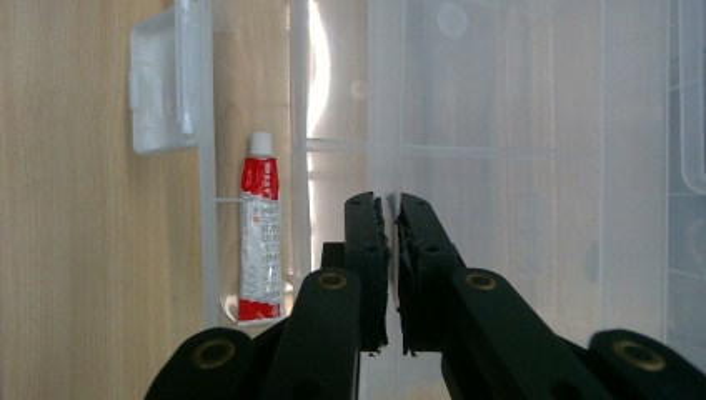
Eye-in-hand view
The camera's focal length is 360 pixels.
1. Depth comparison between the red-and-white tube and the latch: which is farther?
The red-and-white tube
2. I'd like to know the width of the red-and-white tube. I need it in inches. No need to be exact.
1 inch
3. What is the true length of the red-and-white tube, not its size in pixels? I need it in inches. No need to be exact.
5 inches
